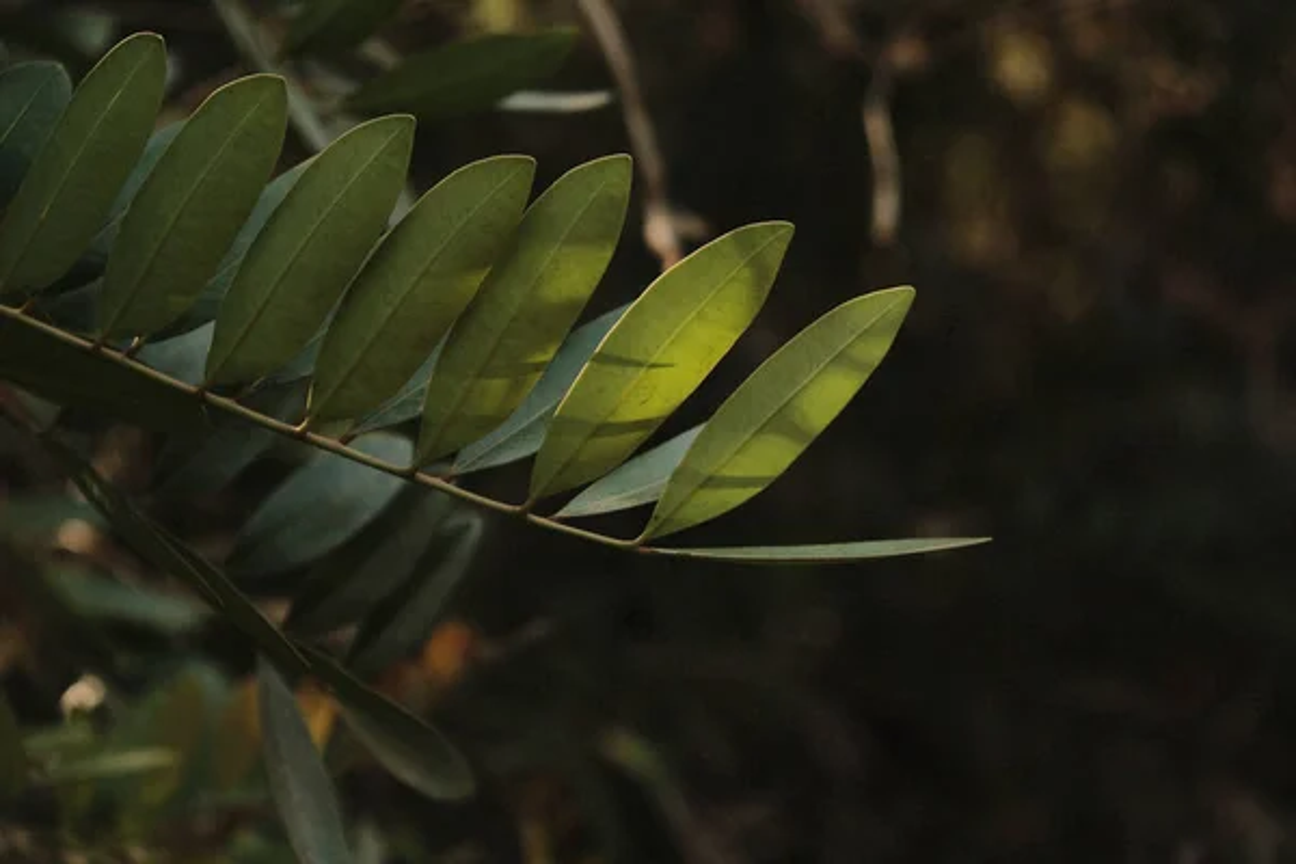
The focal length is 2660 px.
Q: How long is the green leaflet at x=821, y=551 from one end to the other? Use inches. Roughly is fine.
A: 2 in.
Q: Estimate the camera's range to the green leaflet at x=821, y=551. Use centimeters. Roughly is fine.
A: 41 cm.
